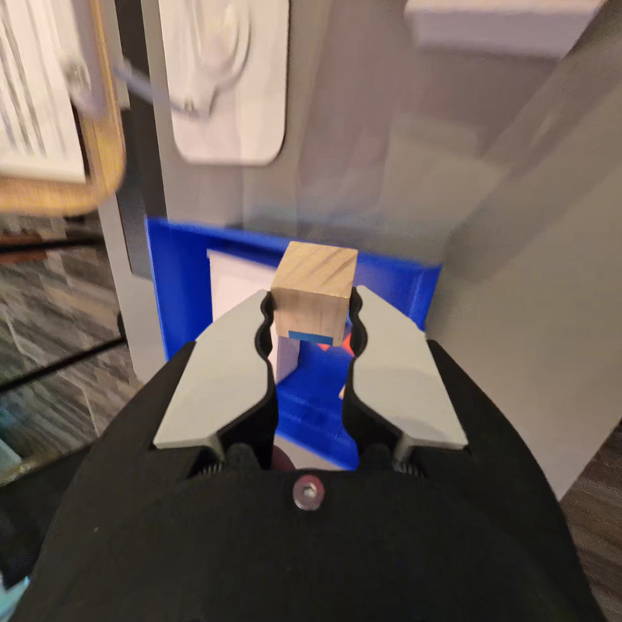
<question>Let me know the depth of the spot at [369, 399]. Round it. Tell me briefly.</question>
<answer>Estimated at 7cm.</answer>
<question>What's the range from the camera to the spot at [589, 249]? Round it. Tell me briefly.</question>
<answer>About 21cm.</answer>
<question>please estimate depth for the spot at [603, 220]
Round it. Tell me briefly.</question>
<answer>Roughly 20cm from the viewpoint.</answer>
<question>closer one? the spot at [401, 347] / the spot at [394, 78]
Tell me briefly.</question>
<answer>Closer: the spot at [401, 347]</answer>
